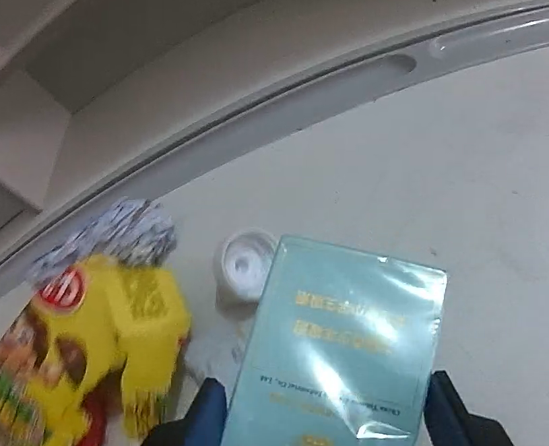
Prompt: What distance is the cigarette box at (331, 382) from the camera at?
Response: The depth is 0.110 m.

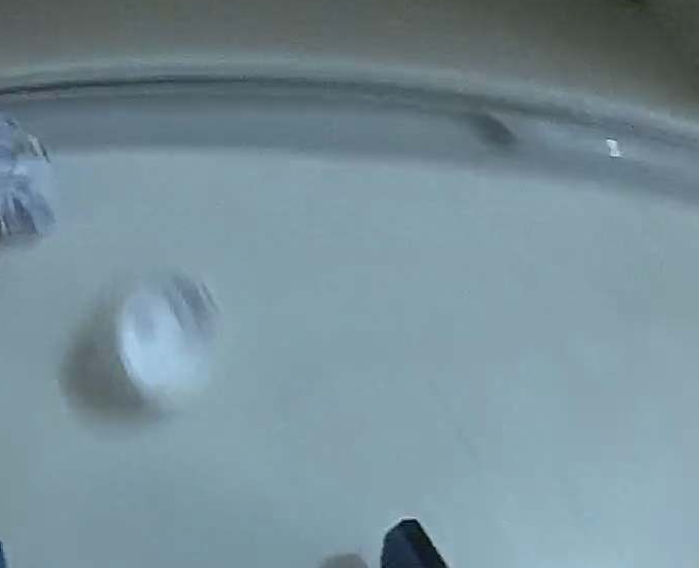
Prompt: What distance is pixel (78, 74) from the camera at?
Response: The depth is 0.230 m.

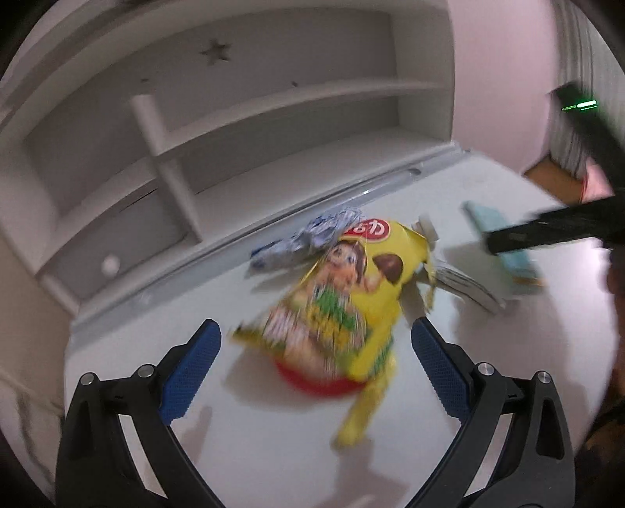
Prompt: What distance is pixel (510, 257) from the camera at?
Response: The depth is 0.153 m.

